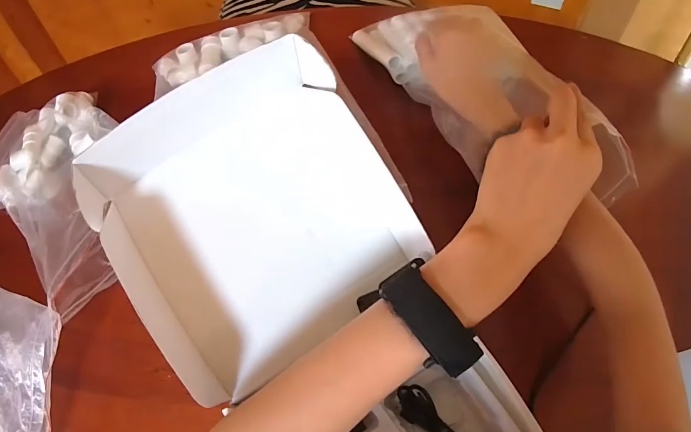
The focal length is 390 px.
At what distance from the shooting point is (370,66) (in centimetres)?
47.5

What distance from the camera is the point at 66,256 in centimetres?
30.0

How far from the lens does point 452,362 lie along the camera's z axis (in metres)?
0.179

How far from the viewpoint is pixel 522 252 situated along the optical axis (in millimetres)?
192

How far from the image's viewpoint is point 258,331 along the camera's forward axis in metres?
0.255

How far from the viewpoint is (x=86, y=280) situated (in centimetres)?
34.0

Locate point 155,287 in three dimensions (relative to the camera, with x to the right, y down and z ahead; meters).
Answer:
(-0.130, 0.045, 0.238)

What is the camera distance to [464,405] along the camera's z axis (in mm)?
276

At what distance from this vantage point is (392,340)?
0.187 m

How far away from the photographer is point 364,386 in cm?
18.6
